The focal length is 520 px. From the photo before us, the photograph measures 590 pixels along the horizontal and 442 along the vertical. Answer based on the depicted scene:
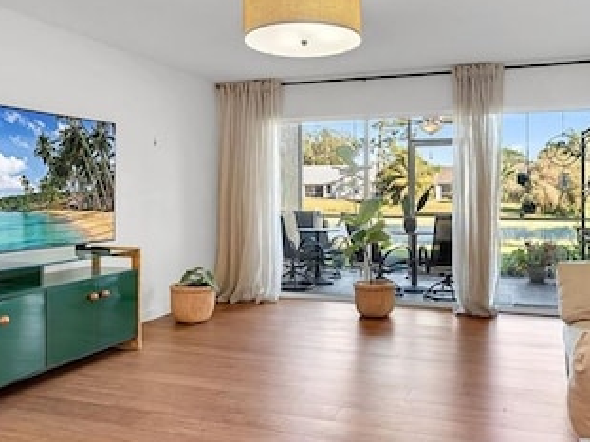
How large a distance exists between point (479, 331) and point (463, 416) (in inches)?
69.7

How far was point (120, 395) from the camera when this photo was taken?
10.6ft

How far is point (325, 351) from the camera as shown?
3.91 meters

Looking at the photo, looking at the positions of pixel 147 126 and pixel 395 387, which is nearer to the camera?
pixel 395 387

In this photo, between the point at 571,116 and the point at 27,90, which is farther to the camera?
the point at 571,116

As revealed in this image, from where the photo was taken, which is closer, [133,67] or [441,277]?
[133,67]

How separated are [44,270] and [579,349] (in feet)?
11.9

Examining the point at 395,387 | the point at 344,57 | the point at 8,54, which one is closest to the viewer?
the point at 395,387

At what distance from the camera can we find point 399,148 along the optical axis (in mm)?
5572

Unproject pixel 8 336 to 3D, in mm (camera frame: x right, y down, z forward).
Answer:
(-1593, 644, 3198)

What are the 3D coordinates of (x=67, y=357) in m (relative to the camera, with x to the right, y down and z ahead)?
(-1.43, 0.86, 3.59)

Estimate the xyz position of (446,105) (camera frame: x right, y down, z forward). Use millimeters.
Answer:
(1527, -1157, 5037)

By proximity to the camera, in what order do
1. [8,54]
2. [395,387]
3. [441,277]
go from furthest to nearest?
1. [441,277]
2. [8,54]
3. [395,387]

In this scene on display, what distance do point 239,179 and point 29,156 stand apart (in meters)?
2.48

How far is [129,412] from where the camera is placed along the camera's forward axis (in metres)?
2.97

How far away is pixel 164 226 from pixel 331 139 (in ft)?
6.71

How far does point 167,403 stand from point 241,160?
3.17m

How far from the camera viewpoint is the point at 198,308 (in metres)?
4.88

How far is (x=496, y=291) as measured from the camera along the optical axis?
189 inches

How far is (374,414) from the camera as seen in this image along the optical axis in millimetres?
2775

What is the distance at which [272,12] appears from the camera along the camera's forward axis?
2.21 metres

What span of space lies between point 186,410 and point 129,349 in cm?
137

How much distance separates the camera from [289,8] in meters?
2.18
